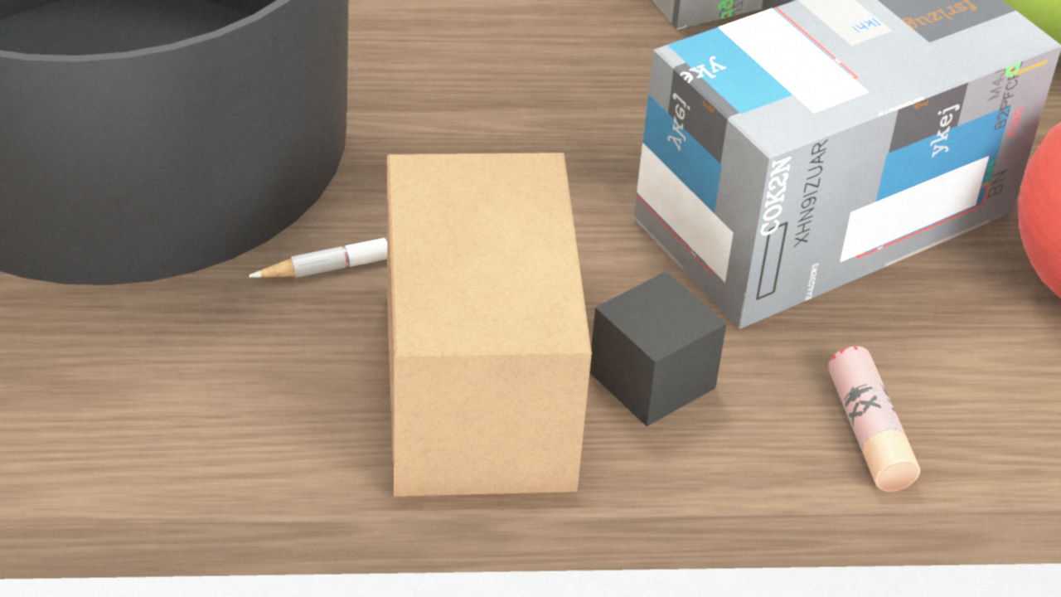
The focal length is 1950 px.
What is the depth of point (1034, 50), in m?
0.646
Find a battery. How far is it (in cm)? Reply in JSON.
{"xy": [874, 419], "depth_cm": 60.7}
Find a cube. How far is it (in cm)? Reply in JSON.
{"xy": [656, 347], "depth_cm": 60.3}
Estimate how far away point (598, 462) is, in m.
0.607
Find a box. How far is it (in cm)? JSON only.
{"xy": [484, 325], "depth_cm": 55.9}
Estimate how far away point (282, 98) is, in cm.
63.6
